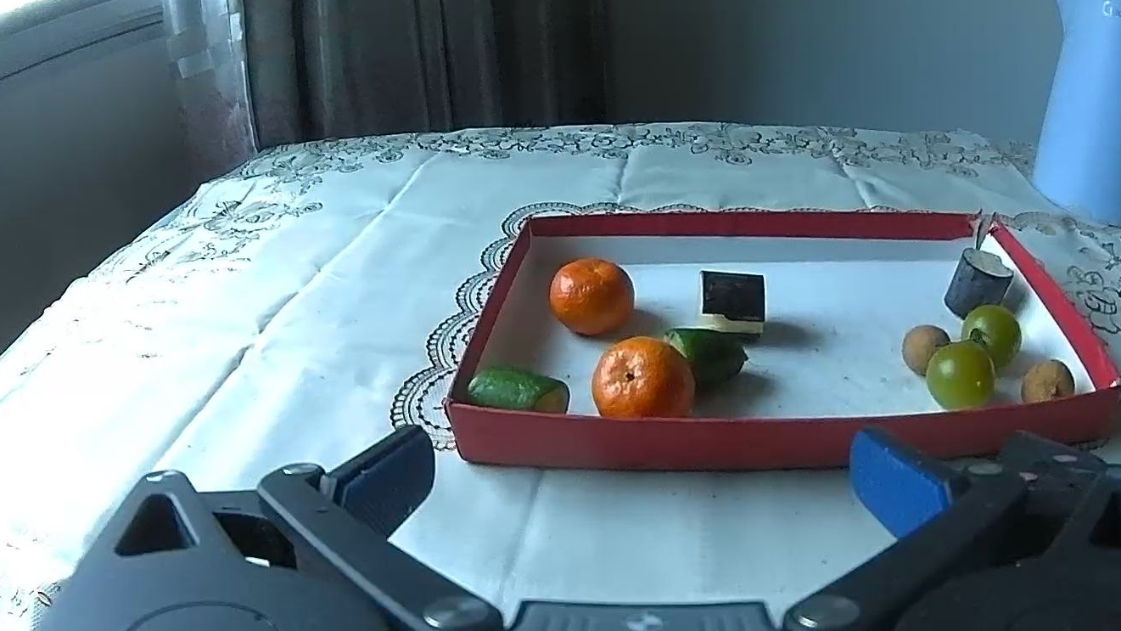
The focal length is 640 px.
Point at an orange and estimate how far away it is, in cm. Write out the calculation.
Position in the image: (640, 376)
Edges: (592, 377), (692, 377)
Size in the image = 692 - 592 = 100 px
True size ≈ 4.2 cm
Distance from the camera = focal length × true size / size in the image = 640 × 4.2 / 100 = 26.9 cm
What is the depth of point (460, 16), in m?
0.949
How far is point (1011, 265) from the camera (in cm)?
35.6
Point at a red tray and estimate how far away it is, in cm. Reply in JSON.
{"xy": [852, 280], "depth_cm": 38.1}
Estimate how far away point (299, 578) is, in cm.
6.1
